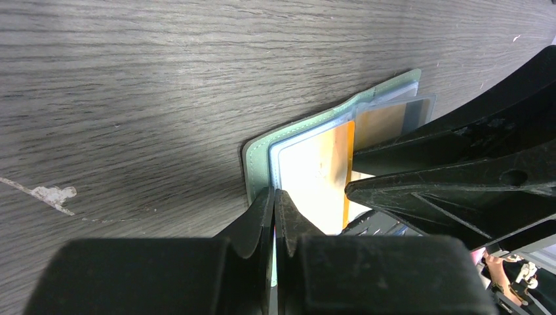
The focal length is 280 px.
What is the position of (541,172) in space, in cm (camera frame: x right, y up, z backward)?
(11.3, -0.6, -12.0)

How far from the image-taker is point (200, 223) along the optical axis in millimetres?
132

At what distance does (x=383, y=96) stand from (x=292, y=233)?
0.455 feet

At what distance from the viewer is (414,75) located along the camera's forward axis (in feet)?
0.68

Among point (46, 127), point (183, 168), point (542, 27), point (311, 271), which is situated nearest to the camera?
point (311, 271)

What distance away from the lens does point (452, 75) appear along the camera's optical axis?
0.870 feet

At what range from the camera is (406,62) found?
0.20 meters

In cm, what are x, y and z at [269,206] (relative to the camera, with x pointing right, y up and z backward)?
(-0.4, -1.9, -11.4)

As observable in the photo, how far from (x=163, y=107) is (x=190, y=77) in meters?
0.01

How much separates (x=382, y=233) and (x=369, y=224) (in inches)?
1.93

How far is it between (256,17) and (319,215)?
125 millimetres

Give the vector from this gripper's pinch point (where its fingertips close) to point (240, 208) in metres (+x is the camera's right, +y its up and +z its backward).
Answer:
(-0.016, -0.007, 0.003)

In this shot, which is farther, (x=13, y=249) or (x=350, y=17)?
(x=350, y=17)

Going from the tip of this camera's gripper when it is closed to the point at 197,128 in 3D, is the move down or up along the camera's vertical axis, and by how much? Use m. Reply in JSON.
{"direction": "up", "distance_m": 0.030}

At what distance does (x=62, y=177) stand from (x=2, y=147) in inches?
0.64

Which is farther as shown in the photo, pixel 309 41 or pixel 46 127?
pixel 309 41

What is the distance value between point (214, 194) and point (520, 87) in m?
0.16

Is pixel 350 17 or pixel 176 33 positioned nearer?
pixel 176 33

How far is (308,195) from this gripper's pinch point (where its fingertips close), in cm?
3.0

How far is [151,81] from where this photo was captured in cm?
9.4

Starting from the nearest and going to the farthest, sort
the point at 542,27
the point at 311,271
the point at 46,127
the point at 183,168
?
the point at 311,271
the point at 46,127
the point at 183,168
the point at 542,27

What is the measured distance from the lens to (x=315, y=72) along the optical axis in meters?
0.14

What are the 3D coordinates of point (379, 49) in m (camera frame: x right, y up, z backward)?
(0.062, 0.066, -0.172)

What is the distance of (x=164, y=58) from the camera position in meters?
0.09

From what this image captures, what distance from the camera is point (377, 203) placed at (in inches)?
6.64

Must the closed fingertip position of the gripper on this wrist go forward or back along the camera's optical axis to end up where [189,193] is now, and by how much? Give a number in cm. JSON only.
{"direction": "back", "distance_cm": 2.8}

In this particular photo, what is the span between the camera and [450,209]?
0.512 ft
